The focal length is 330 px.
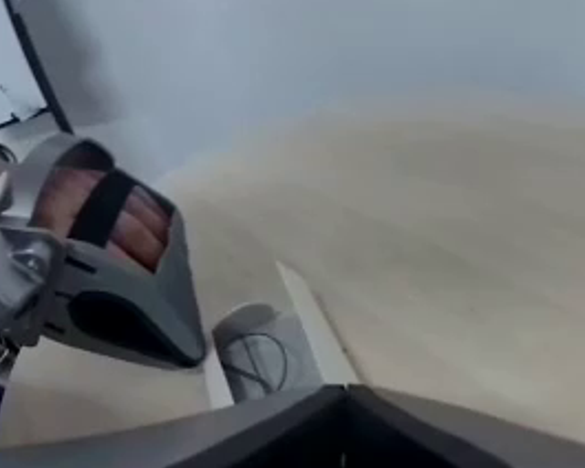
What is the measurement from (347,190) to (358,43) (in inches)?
25.55

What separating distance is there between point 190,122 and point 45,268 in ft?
3.56

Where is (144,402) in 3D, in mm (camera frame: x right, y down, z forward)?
(-110, 122, 223)

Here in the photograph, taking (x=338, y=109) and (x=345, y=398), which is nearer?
(x=345, y=398)

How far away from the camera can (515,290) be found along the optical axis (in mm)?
220

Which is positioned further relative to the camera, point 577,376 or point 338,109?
point 338,109

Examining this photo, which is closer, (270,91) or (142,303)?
(142,303)

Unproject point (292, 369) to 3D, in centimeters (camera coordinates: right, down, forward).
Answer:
(-0.1, 9.2, 21.9)

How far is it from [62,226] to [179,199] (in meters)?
0.29

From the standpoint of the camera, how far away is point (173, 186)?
18.95 inches

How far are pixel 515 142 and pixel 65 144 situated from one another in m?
0.49

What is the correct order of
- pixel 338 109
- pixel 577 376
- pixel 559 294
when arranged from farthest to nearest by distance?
pixel 338 109 → pixel 559 294 → pixel 577 376

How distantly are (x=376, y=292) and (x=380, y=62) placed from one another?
787 mm

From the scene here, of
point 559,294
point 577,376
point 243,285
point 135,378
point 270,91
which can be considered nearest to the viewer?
point 577,376

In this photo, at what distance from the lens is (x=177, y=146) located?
1209mm

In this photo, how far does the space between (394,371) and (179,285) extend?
146mm

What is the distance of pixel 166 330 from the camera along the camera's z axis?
0.640 ft

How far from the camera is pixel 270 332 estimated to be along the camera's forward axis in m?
0.25

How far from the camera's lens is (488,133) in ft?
1.38

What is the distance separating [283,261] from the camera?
12.06 inches

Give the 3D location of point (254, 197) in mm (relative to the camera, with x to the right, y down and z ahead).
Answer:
(-46, -44, 405)

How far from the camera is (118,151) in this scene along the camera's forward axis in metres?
1.30

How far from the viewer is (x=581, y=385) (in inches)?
6.00
